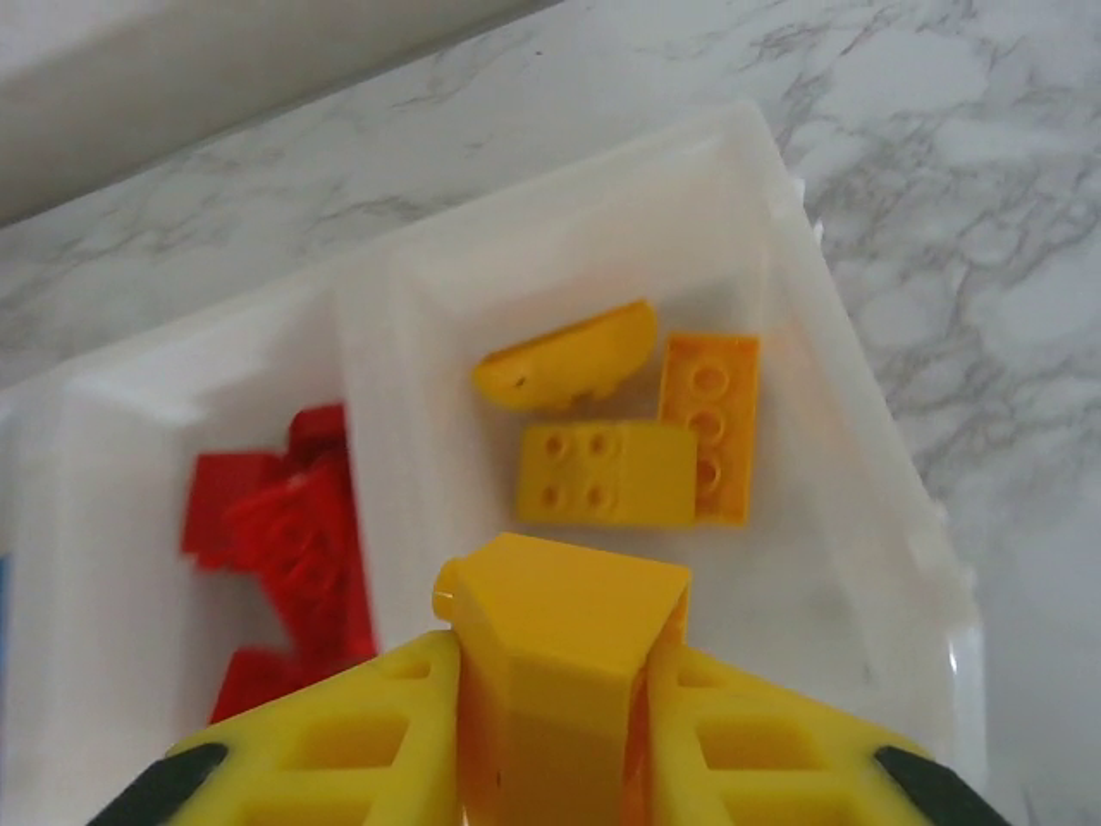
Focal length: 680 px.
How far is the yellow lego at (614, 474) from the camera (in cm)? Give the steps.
Real size ≈ 5.6 cm
Edge pixels: (520, 474), (695, 474)
Size in the image = 695 - 520 = 175 px
Depth = focal length · real size / size in the image = 680 · 5.6 / 175 = 21.8 cm
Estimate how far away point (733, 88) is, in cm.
27.6
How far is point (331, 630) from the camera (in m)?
0.225
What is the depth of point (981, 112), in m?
0.244
